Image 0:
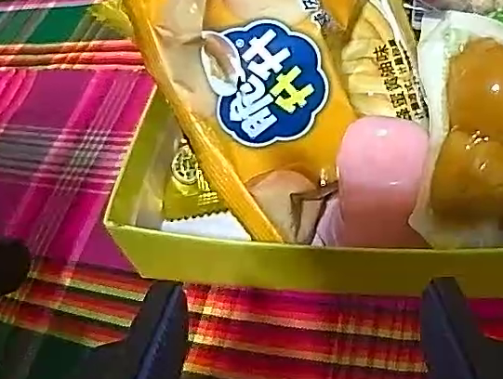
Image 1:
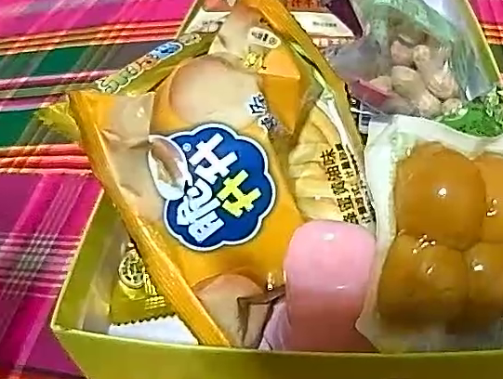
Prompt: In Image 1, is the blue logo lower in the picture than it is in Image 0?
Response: yes

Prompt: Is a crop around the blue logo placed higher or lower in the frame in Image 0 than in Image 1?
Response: higher

